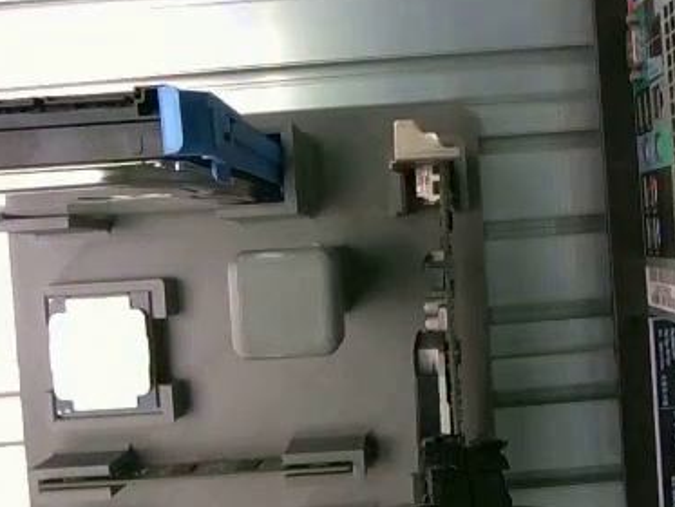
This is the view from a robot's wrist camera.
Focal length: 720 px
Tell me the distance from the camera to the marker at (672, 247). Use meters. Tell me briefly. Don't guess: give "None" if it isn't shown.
None
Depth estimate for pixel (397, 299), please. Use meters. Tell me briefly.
Its depth is about 0.329 meters.
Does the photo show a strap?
nope
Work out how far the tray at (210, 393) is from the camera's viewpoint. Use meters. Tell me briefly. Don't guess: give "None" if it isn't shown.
Looks like 0.339 meters.
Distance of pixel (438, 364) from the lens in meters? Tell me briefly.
0.255 meters, roughly.
